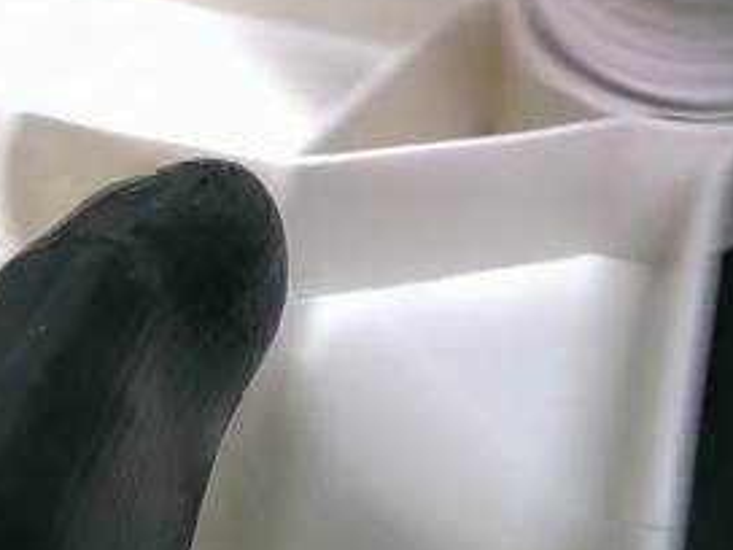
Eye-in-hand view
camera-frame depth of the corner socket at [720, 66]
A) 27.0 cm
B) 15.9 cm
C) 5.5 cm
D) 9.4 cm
B) 15.9 cm
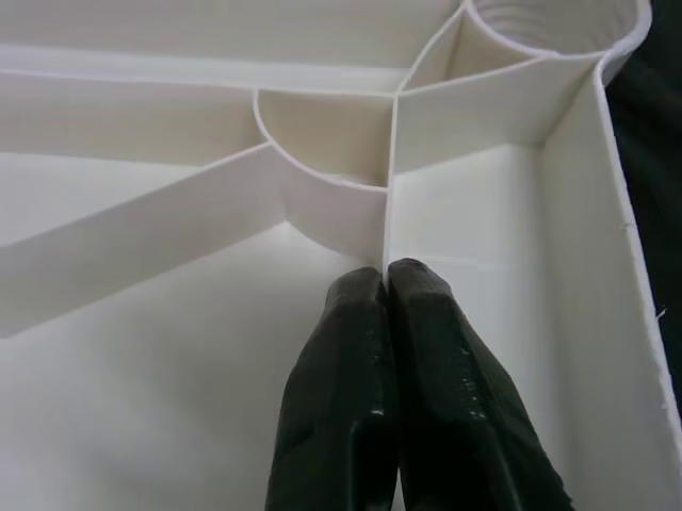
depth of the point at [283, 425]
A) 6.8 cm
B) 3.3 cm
A) 6.8 cm
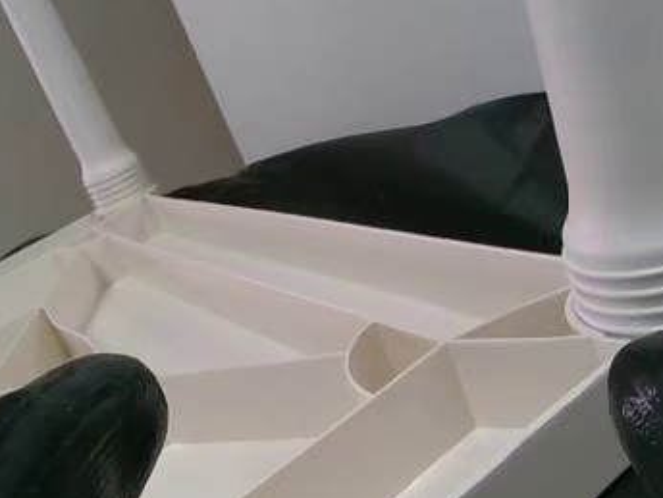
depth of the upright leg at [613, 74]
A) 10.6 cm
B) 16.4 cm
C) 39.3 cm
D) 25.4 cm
B) 16.4 cm
